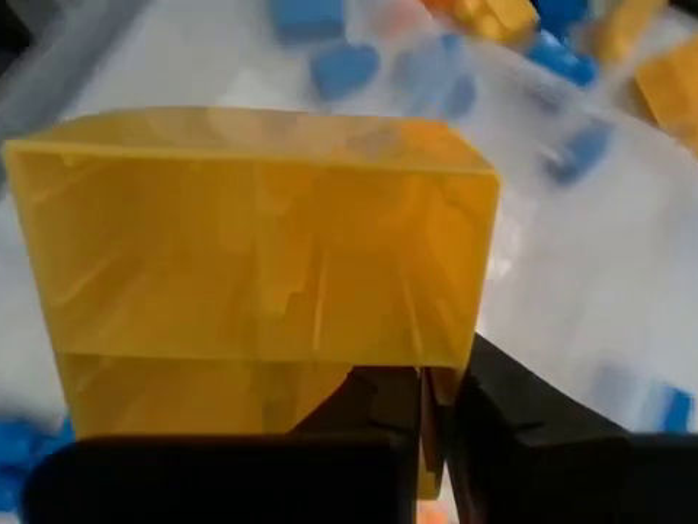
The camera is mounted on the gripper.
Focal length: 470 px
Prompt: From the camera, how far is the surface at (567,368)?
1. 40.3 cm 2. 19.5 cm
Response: 1

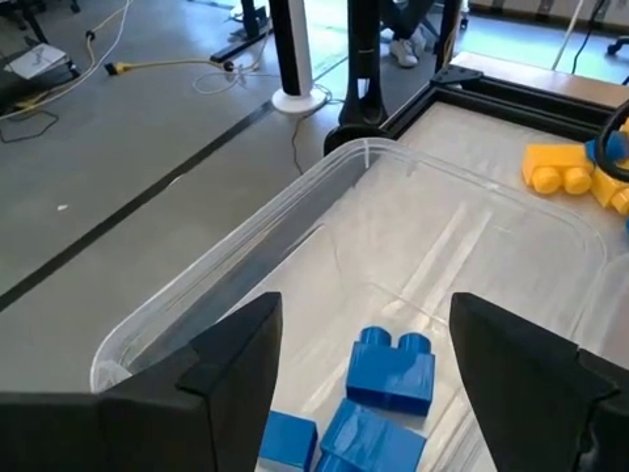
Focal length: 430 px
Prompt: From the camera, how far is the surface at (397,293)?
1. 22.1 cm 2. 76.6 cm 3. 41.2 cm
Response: 3

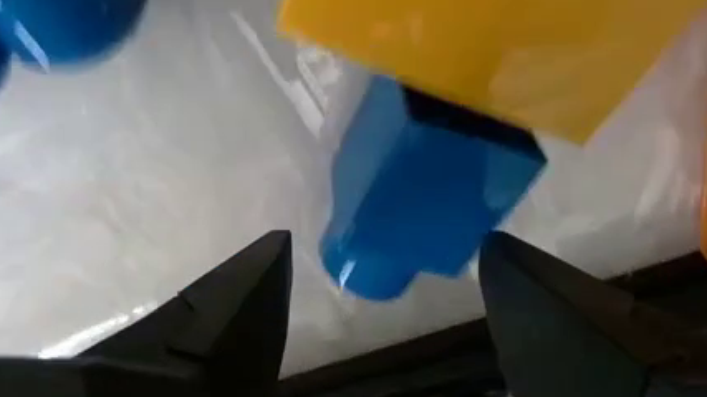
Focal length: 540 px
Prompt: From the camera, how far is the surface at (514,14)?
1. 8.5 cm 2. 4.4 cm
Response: 1

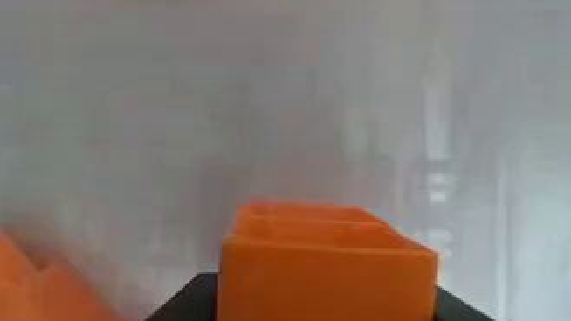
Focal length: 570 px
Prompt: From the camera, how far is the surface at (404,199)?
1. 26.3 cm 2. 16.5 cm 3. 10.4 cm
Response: 2

